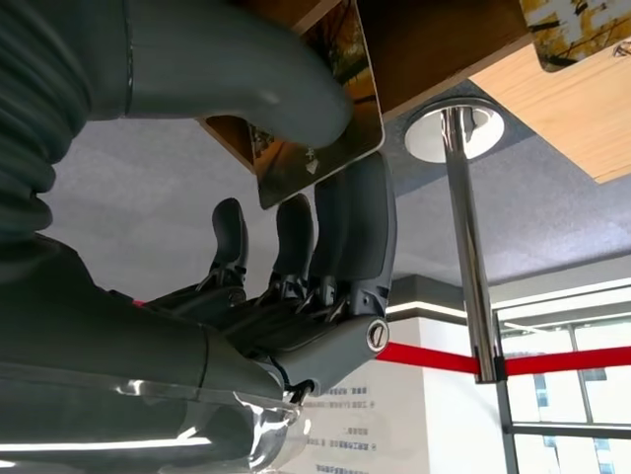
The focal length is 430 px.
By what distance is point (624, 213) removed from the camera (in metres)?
1.665

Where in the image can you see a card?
(359, 124)

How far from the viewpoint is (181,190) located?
1.700 meters

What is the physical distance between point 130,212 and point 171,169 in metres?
0.452

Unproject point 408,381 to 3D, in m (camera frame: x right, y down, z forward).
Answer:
(0.515, 0.796, 2.316)

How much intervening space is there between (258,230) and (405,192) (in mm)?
704

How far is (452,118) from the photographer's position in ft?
3.967

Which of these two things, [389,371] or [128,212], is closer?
[128,212]

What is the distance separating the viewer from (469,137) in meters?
1.278

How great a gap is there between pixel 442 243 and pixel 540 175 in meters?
0.661

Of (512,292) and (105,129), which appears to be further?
(512,292)

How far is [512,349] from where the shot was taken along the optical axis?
2.950 metres

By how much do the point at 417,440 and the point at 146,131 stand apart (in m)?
1.926

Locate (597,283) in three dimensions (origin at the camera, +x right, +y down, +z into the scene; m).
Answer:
(1.431, 0.238, 2.112)

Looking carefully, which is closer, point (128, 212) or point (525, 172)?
point (525, 172)

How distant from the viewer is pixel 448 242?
6.717 feet

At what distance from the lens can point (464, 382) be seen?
2473 millimetres

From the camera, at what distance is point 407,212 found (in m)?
1.812
